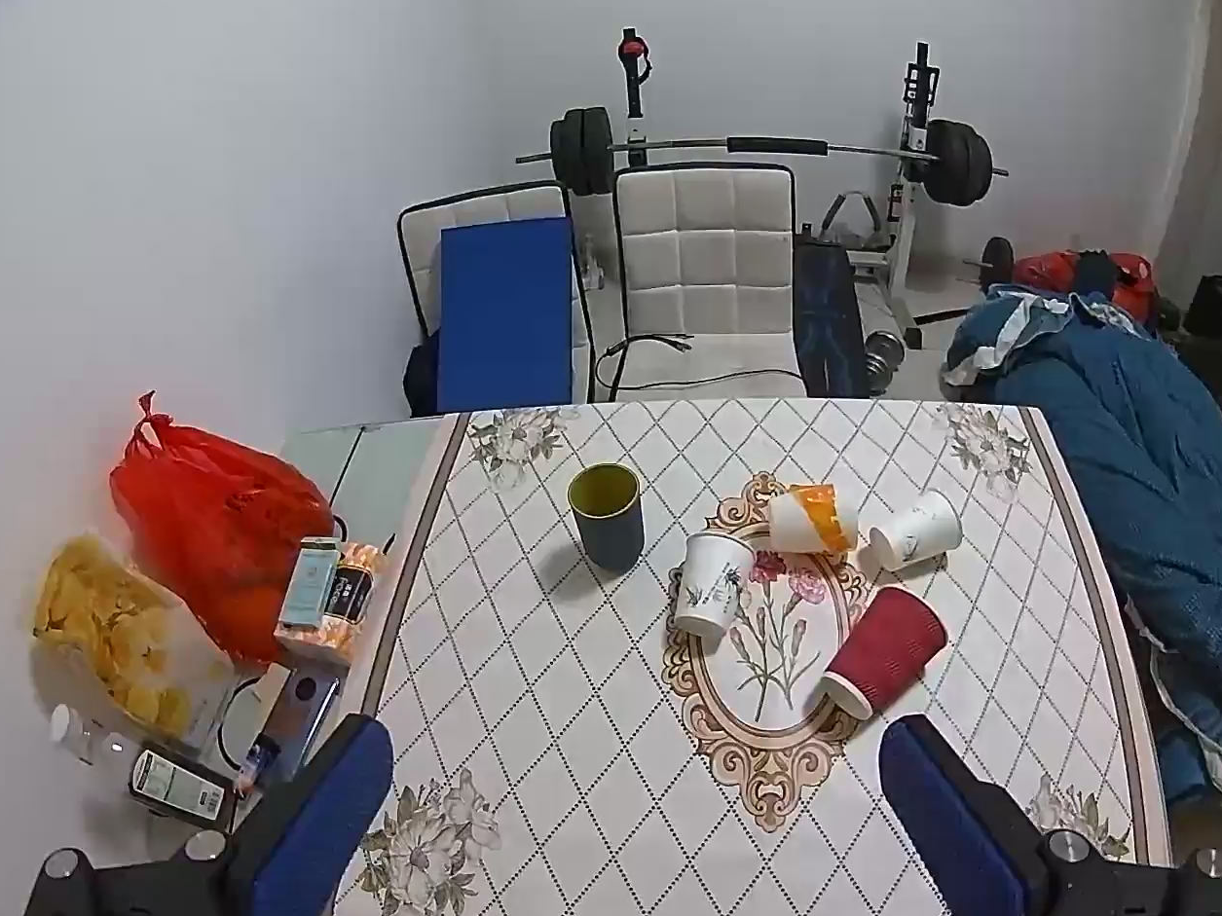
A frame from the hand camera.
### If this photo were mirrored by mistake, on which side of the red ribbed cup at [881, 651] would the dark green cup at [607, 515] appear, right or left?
right

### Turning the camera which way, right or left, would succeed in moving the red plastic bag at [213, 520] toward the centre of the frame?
left

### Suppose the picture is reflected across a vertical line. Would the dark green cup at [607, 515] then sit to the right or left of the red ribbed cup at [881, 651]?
right

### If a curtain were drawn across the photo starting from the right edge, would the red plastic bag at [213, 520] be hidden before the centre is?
no

